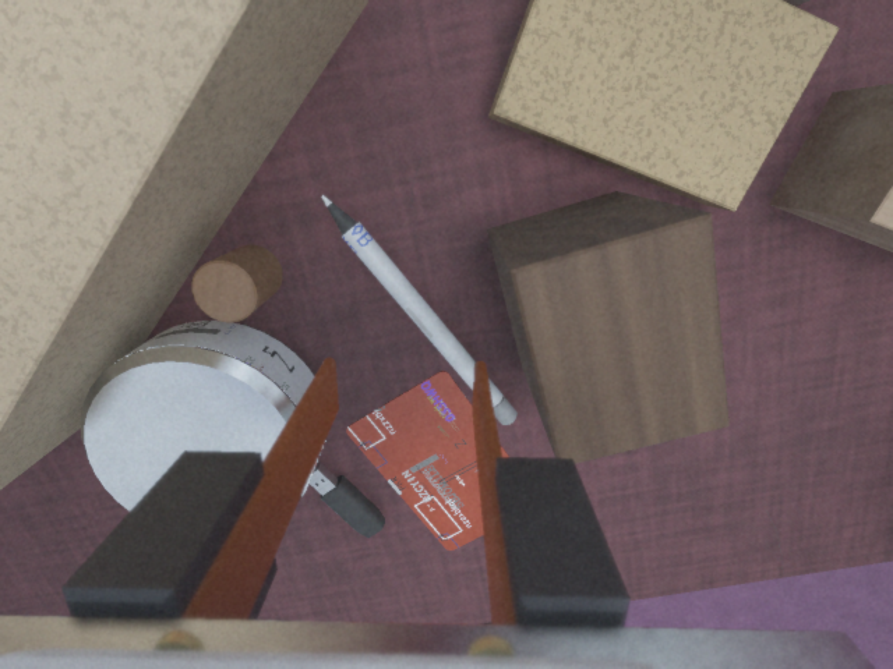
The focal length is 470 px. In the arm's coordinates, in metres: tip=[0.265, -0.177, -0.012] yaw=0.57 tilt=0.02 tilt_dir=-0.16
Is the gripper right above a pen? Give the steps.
Pen: pixel (415, 305)
Where the gripper would land: (415, 319)
Gap right in the image ~ 0.001 m
Gap up in the image ~ 0.009 m
Image right, in the arm's axes = (cos(yaw), sin(yaw)) = (cos(0.57), sin(0.57)) = (0.842, 0.540)
Image up, in the arm's axes = (-sin(yaw), cos(yaw)) = (-0.540, 0.842)
Move = gap right * image right + gap up * image up = 0.001 * (0.842, 0.540) + 0.009 * (-0.540, 0.842) = (-0.004, 0.008) m
Target = tip + move = (0.265, -0.177) + (-0.004, 0.008) = (0.261, -0.169) m
Length of the move = sqrt((-0.004)**2 + 0.008**2) = 0.009 m
Lined up (within 0.02 m)? 0.009 < 0.02, so yes
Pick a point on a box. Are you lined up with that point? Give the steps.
Box: pixel (663, 85)
Where the gripper would land: (415, 319)
Gap right in the image ~ 0.077 m
Gap up in the image ~ 0.085 m
Image right, in the arm's axes = (cos(yaw), sin(yaw)) = (cos(0.57), sin(0.57)) = (0.842, 0.540)
Image up, in the arm's axes = (-sin(yaw), cos(yaw)) = (-0.540, 0.842)
Move = gap right * image right + gap up * image up = 0.077 * (0.842, 0.540) + 0.085 * (-0.540, 0.842) = (0.019, 0.113) m
Target = tip + move = (0.265, -0.177) + (0.019, 0.113) = (0.284, -0.064) m
Length of the move = sqrt(0.019**2 + 0.113**2) = 0.115 m
Lined up (within 0.02 m)? 0.115 >= 0.02, so no
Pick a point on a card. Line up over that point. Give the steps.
Card: pixel (429, 456)
Where the gripper would land: (415, 319)
Gap right in the image ~ 0.006 m
Gap up in the image ~ -0.066 m
Image right, in the arm's axes = (cos(yaw), sin(yaw)) = (cos(0.57), sin(0.57)) = (0.842, 0.540)
Image up, in the arm's axes = (-sin(yaw), cos(yaw)) = (-0.540, 0.842)
Move = gap right * image right + gap up * image up = 0.006 * (0.842, 0.540) + (-0.066) * (-0.540, 0.842) = (0.041, -0.052) m
Target = tip + move = (0.265, -0.177) + (0.041, -0.052) = (0.306, -0.229) m
Length of the move = sqrt(0.041**2 + (-0.052)**2) = 0.066 m
Lined up to begin with (within 0.02 m)? 0.066 >= 0.02, so no
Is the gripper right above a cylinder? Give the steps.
Cylinder: pixel (236, 283)
Where the gripper would land: (415, 319)
Gap right in the image ~ -0.057 m
Gap up in the image ~ 0.022 m
Image right, in the arm's axes = (cos(yaw), sin(yaw)) = (cos(0.57), sin(0.57)) = (0.842, 0.540)
Image up, in the arm's axes = (-sin(yaw), cos(yaw)) = (-0.540, 0.842)
Move = gap right * image right + gap up * image up = -0.057 * (0.842, 0.540) + 0.022 * (-0.540, 0.842) = (-0.060, -0.012) m
Target = tip + move = (0.265, -0.177) + (-0.060, -0.012) = (0.205, -0.189) m
Length of the move = sqrt((-0.060)**2 + (-0.012)**2) = 0.061 m
Lined up (within 0.02 m)? 0.061 >= 0.02, so no
